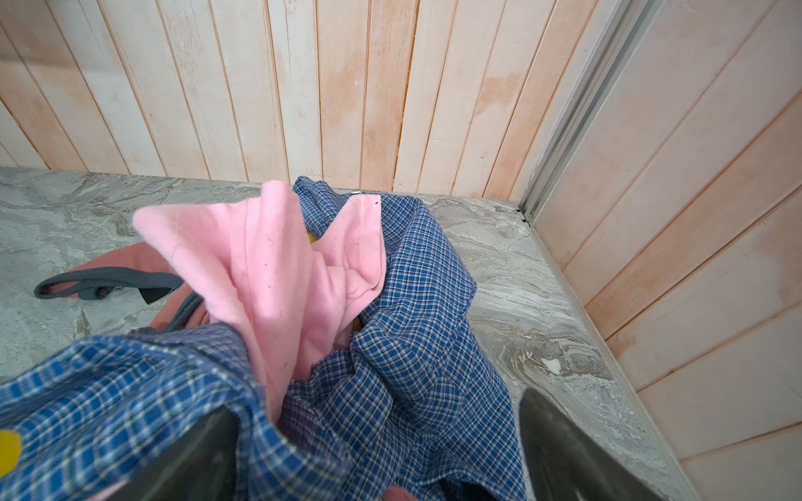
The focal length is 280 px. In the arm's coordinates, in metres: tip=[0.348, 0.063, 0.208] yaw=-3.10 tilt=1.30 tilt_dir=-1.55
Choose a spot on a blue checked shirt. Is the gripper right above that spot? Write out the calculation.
Blue checked shirt: at (399, 413)
Going straight down, the gripper lands at: (366, 471)
Offset right in the image: about 0.022 m
Offset up in the image: about 0.033 m
Image right, in the arm's axes = (cos(yaw), sin(yaw)) = (cos(-3.10), sin(-3.10)) = (-0.999, -0.042)
Image up, in the arm's axes = (-sin(yaw), cos(yaw)) = (0.042, -0.999)
Move = offset right * image right + offset up * image up = 0.022 * (-0.999, -0.042) + 0.033 * (0.042, -0.999) = (-0.021, -0.034) m
Target = tip + move = (0.348, 0.063) + (-0.021, -0.034) = (0.327, 0.029) m
Distance to move = sqrt((-0.021)^2 + (-0.034)^2) = 0.040 m
Lined up (within 0.02 m)? 0.040 >= 0.02, so no
